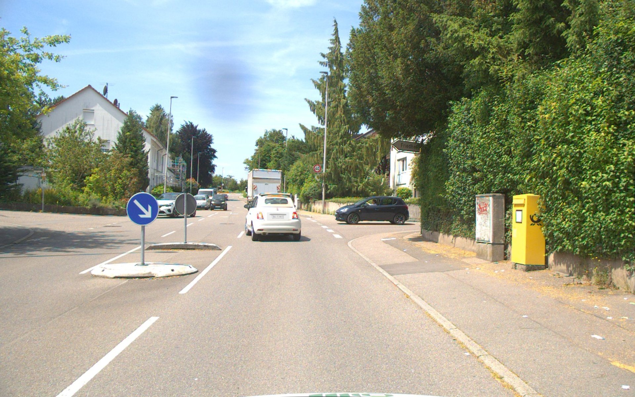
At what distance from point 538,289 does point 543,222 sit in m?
1.89

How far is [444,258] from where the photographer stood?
469 inches

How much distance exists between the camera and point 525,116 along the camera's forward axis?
978 cm

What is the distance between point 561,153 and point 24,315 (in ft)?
26.7

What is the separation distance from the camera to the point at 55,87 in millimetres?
16480

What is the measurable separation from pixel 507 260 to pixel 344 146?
106 feet

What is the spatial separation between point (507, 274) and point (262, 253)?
21.3ft

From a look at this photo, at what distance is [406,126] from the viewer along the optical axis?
53.8 ft

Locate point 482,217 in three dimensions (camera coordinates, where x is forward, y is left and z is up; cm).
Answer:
(1148, -343, -45)

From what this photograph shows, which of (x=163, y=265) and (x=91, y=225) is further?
(x=91, y=225)

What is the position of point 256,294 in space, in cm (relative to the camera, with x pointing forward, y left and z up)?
(821, 102, -145)

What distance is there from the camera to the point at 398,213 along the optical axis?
2855cm

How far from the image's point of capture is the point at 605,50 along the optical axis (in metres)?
8.11

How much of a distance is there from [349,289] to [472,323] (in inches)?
110

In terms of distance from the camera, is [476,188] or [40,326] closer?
[40,326]

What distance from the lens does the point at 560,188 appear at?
8.87 m

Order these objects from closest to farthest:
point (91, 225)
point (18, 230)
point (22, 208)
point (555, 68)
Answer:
1. point (555, 68)
2. point (18, 230)
3. point (91, 225)
4. point (22, 208)

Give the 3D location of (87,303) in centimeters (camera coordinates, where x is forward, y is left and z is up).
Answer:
(748, 329, -144)

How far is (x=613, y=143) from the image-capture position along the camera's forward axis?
7.71 meters

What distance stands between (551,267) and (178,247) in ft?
30.7

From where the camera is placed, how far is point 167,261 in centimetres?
1207

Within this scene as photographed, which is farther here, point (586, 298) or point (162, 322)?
point (586, 298)

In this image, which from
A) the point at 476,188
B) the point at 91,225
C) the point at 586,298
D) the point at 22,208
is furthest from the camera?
the point at 22,208
